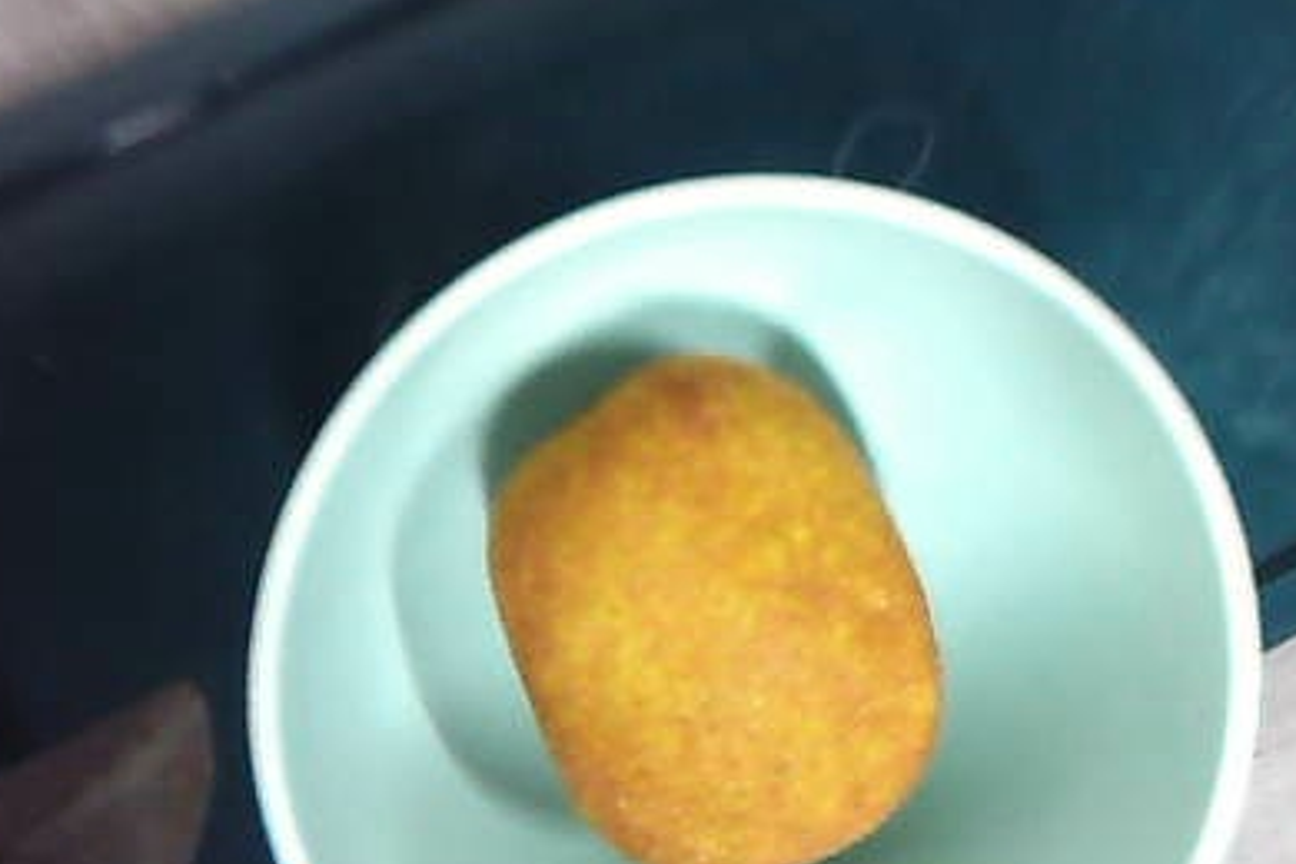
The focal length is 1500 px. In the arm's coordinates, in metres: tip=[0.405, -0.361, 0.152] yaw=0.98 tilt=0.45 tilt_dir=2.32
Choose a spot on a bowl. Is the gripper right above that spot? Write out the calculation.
Bowl: at (1094, 785)
Spot straight below the gripper: (719, 629)
Gap right in the picture ≈ 0.052 m
Gap up in the picture ≈ -0.023 m
Picture right, in the arm's axes = (cos(yaw), sin(yaw)) = (cos(0.98), sin(0.98)) = (0.557, 0.830)
Picture up, in the arm's axes = (-sin(yaw), cos(yaw)) = (-0.830, 0.557)
Move = gap right × picture right + gap up × picture up = 0.052 × (0.557, 0.830) + (-0.023) × (-0.830, 0.557) = (0.048, 0.030) m
New position = tip + move = (0.405, -0.361) + (0.048, 0.030) = (0.453, -0.331) m
Length of the move = √(0.048² + 0.030²) = 0.057 m
Lined up (within 0.02 m)? 0.057 ≥ 0.02, so no
